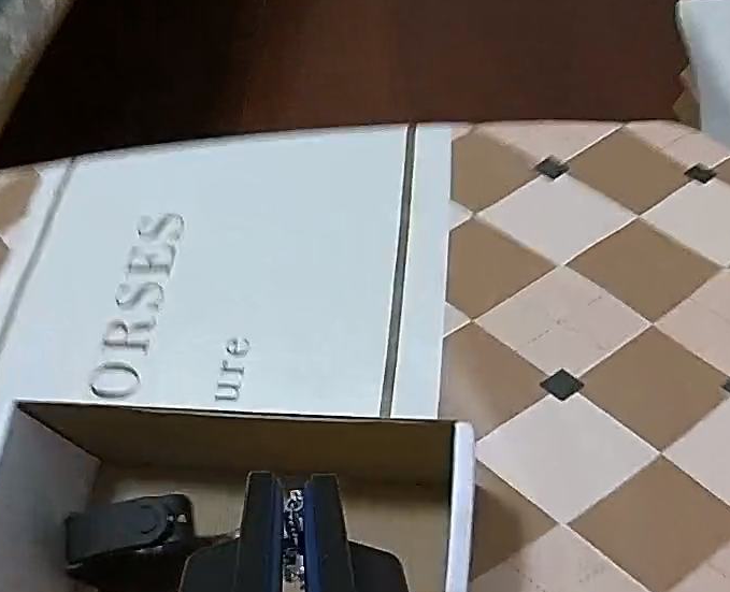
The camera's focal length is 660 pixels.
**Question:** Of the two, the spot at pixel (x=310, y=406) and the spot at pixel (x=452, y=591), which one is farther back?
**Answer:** the spot at pixel (x=310, y=406)

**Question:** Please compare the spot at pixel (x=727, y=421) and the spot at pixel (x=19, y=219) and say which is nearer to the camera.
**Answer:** the spot at pixel (x=727, y=421)

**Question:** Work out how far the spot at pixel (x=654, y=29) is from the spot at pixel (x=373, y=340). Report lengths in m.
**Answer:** 1.036 m

